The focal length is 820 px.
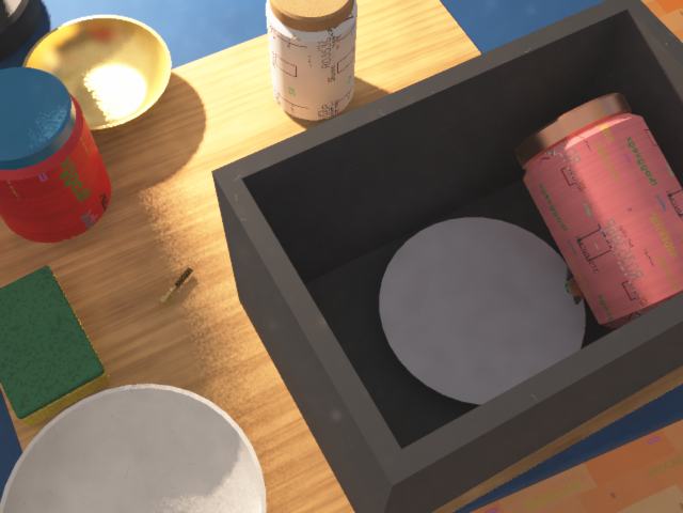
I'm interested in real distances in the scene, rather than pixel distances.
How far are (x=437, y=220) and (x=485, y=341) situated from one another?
108 millimetres

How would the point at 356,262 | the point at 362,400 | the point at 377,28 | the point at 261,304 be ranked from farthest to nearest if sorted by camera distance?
1. the point at 377,28
2. the point at 356,262
3. the point at 261,304
4. the point at 362,400

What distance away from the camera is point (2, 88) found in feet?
1.85

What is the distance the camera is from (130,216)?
2.117ft

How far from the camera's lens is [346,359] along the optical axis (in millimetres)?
410

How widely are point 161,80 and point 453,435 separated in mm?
426

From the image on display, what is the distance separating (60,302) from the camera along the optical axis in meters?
0.58

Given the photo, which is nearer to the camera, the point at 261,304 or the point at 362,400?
the point at 362,400

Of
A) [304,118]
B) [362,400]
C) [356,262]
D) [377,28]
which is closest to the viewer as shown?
[362,400]

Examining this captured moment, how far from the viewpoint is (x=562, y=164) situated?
50.0 cm

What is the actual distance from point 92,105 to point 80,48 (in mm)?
55

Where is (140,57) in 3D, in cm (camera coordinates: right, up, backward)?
(-17.3, 17.1, -70.7)

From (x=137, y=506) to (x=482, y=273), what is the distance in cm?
29.4

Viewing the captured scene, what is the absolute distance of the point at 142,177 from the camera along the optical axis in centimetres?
66.3

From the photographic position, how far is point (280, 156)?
1.536 feet

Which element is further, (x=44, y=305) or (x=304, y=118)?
(x=304, y=118)

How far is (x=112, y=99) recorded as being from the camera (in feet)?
2.28

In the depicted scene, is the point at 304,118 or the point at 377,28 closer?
the point at 304,118

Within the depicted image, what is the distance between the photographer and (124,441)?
0.55 m

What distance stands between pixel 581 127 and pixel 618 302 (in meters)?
0.11

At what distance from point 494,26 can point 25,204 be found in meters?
0.44

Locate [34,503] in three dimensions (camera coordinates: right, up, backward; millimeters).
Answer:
(-194, -156, -520)

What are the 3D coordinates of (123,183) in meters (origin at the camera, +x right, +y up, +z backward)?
(-0.176, 0.059, -0.660)
